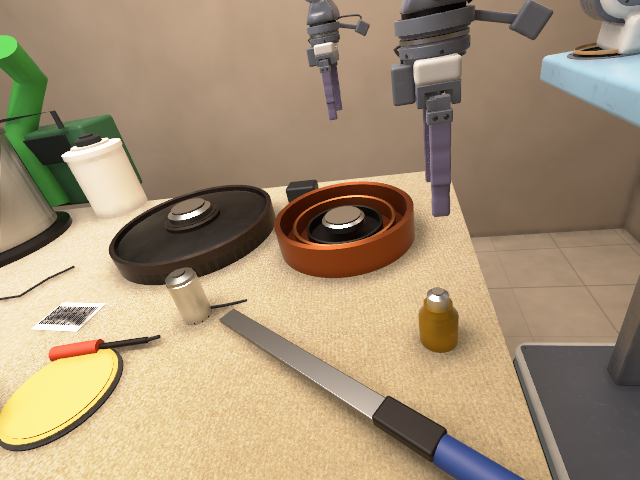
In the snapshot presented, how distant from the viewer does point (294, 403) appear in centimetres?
49.3

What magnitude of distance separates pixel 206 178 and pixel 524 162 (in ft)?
5.736

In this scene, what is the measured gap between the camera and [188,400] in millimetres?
531

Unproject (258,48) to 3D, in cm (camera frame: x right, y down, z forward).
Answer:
(-29.6, -92.0, 170.0)

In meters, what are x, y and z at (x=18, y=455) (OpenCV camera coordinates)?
(-0.430, 0.307, 0.504)

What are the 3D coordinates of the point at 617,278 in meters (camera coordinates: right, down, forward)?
(1.324, 0.171, 1.574)

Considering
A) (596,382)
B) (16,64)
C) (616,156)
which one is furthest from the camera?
(616,156)

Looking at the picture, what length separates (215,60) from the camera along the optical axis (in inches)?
69.42

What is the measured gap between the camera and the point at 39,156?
4.415ft

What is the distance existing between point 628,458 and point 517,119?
1.391 meters

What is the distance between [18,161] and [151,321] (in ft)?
2.877

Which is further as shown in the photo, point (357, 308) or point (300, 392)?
point (357, 308)

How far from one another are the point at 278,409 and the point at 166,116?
191.5cm

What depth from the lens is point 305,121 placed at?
6.066ft

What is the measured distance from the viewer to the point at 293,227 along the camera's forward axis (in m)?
0.829

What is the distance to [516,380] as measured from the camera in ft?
1.515

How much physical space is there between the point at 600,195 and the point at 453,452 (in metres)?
1.966

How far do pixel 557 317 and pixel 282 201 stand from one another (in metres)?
1.231

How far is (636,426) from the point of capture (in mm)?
865

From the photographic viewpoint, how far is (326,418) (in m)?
0.466

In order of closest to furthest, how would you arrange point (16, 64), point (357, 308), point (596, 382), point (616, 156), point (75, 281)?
point (357, 308) < point (75, 281) < point (596, 382) < point (16, 64) < point (616, 156)

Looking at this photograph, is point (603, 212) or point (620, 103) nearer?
point (620, 103)
